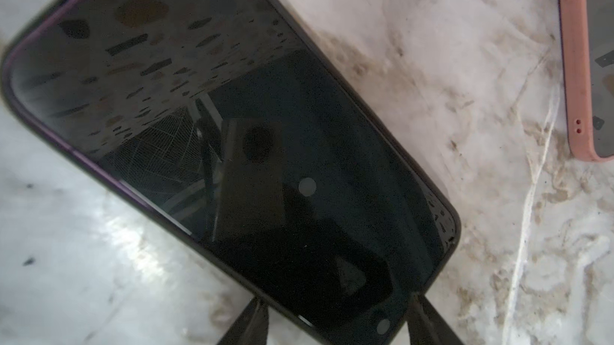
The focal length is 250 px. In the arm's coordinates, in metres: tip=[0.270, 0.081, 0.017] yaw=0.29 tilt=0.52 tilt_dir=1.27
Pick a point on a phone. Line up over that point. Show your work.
Phone: at (167, 75)
Going straight down, the gripper lands at: (331, 307)
Gap right in the picture ≈ -0.053 m
Gap up in the picture ≈ 0.078 m
Picture right, in the arm's axes = (cos(yaw), sin(yaw)) = (cos(0.29), sin(0.29)) = (0.958, 0.286)
Picture up, in the arm's axes = (-sin(yaw), cos(yaw)) = (-0.286, 0.958)
Move = gap right · picture right + gap up · picture up = -0.053 · (0.958, 0.286) + 0.078 · (-0.286, 0.958) = (-0.073, 0.060) m
New position = tip + move = (0.270, 0.081) + (-0.073, 0.060) = (0.197, 0.141) m
Length of the move = √((-0.073)² + 0.060²) = 0.094 m
Lined up already (within 0.02 m)? 0.094 ≥ 0.02, so no
